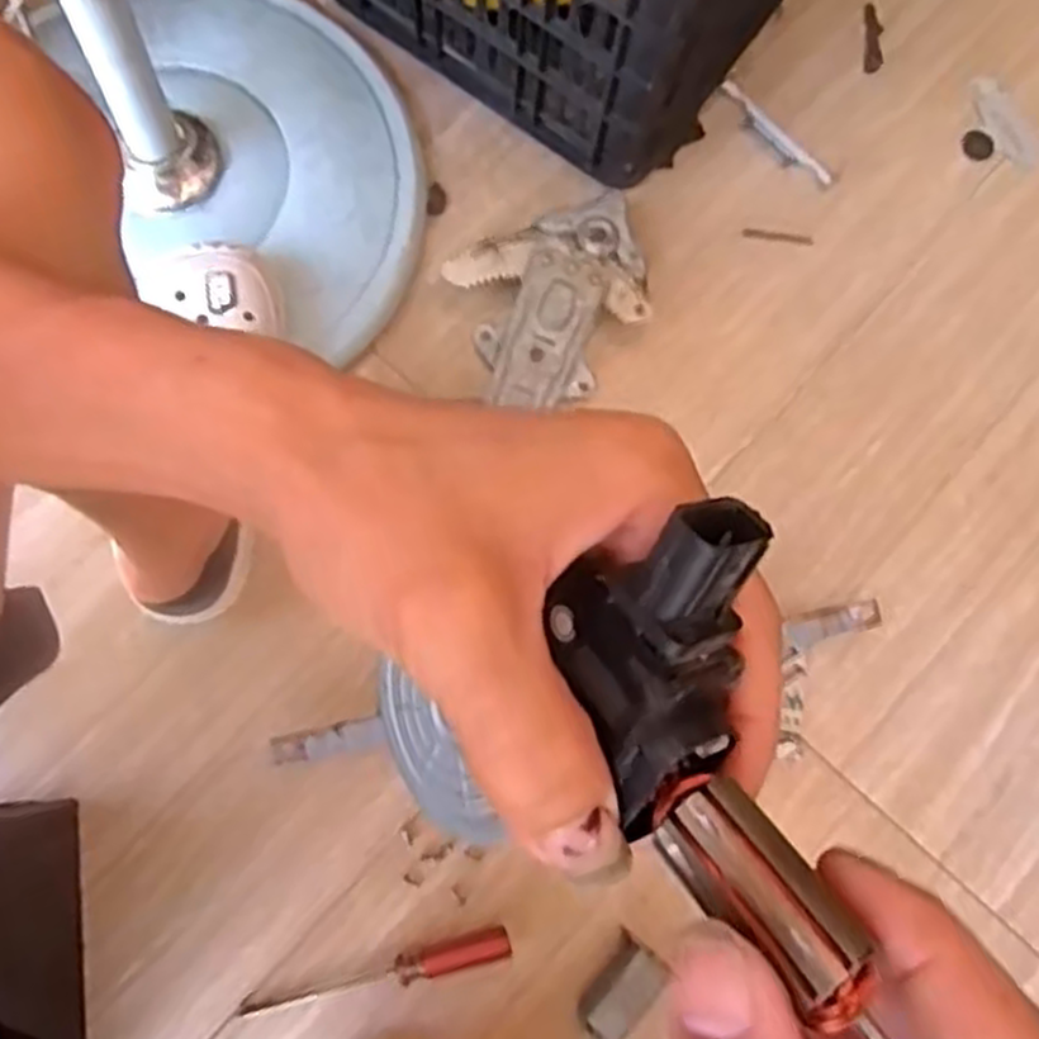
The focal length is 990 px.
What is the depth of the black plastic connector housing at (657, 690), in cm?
20.6
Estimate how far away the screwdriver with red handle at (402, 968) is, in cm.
72.4
